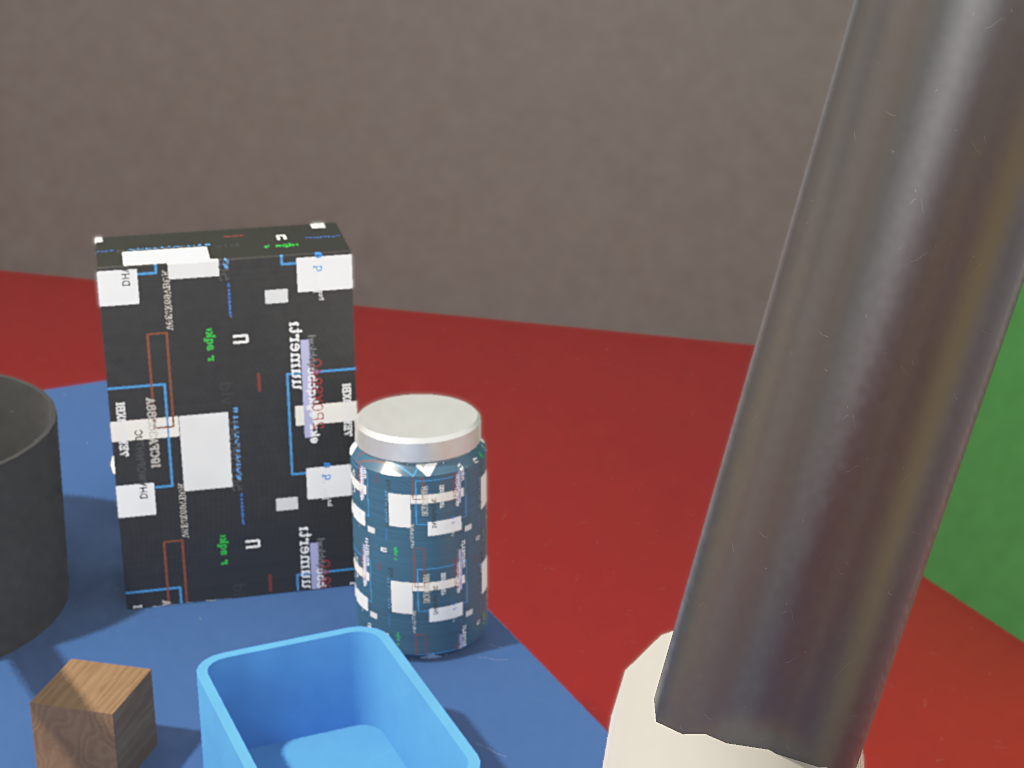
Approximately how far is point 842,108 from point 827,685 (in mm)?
153

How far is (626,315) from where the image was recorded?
3.329 m

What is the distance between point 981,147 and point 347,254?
24.51 inches

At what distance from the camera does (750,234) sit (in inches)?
126.05

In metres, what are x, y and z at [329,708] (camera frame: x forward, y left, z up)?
(0.908, 0.094, -0.168)

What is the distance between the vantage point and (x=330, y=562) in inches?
41.84

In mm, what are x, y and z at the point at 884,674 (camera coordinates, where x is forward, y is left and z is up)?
(482, -102, -80)

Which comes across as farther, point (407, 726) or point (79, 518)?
point (79, 518)

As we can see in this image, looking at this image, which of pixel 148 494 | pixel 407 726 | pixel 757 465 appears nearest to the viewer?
pixel 757 465

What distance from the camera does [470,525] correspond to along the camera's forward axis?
0.968m

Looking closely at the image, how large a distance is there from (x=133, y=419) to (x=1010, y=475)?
1455 mm

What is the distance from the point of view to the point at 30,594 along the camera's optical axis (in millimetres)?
1001

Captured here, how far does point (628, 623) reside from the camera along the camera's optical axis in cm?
227.0

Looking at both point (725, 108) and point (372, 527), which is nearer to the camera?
point (372, 527)

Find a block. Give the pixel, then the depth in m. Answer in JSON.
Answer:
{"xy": [94, 717], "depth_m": 0.854}

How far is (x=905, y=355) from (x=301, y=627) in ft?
2.133

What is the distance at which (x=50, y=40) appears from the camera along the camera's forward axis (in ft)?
11.466

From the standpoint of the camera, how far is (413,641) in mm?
978
